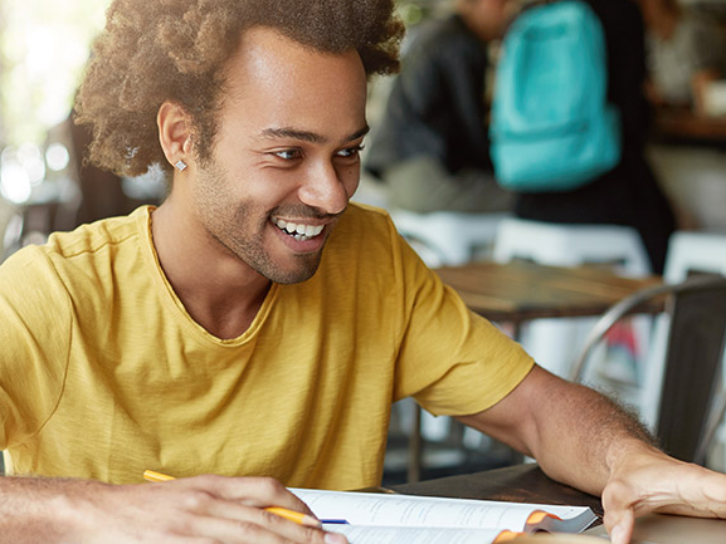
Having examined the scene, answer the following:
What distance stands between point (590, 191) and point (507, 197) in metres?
0.55

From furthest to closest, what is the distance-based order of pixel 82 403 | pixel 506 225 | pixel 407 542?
pixel 506 225, pixel 82 403, pixel 407 542

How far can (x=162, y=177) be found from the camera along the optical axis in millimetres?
1561

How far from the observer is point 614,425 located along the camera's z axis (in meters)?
1.37

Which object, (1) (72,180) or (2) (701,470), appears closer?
(2) (701,470)

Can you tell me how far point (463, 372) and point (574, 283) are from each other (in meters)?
1.34

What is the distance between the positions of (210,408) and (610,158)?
2.63m

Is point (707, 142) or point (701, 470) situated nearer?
point (701, 470)

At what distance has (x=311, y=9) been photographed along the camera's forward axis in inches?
53.7

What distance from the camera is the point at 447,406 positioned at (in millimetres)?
1591

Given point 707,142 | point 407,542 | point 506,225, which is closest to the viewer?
point 407,542

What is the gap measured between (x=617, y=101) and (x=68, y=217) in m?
2.83

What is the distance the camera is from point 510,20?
4.21 m

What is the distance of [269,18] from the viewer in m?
1.36

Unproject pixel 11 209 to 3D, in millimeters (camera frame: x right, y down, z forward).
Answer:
(-1852, -332, 6411)

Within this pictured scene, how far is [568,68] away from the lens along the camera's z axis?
12.2ft

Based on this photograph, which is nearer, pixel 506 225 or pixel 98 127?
pixel 98 127

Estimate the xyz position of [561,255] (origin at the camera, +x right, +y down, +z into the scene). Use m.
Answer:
(0.63, -0.05, 3.85)

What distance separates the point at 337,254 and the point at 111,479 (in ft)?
1.36

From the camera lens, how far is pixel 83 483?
1059 mm

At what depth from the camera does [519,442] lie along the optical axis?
1528mm

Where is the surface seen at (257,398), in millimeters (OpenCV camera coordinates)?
(-125, 150, 1432)

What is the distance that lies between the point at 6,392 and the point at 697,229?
4189mm
